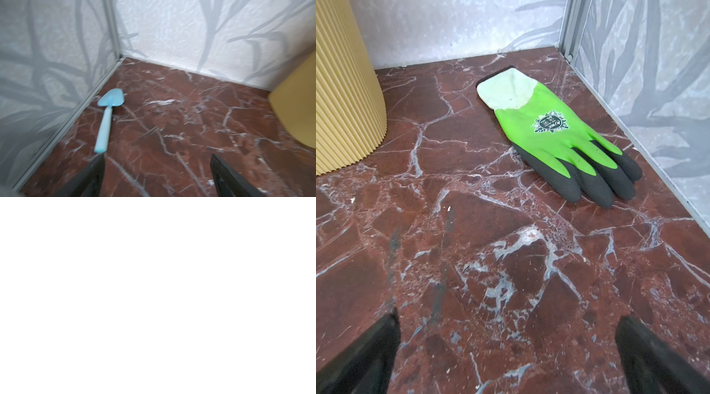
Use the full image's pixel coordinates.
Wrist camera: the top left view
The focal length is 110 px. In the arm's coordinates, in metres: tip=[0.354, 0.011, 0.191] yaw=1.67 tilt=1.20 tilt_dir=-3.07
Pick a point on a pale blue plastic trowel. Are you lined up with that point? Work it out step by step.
Pale blue plastic trowel: pixel (106, 117)
Spot straight below the gripper: (149, 187)
Gap right in the picture ≈ -0.117 m
Gap up in the picture ≈ 0.134 m
Picture right, in the arm's axes = (cos(yaw), sin(yaw)) = (cos(1.67), sin(1.67)) = (-0.099, 0.995)
Picture up, in the arm's axes = (-sin(yaw), cos(yaw)) = (-0.995, -0.099)
Move = gap right × picture right + gap up × picture up = -0.117 × (-0.099, 0.995) + 0.134 × (-0.995, -0.099) = (-0.122, -0.130) m
Goal = tip + move = (0.354, 0.011) + (-0.122, -0.130) = (0.232, -0.119) m
Length of the move = √((-0.122)² + (-0.130)²) = 0.178 m
Lined up (within 0.02 m)? 0.178 ≥ 0.02, so no
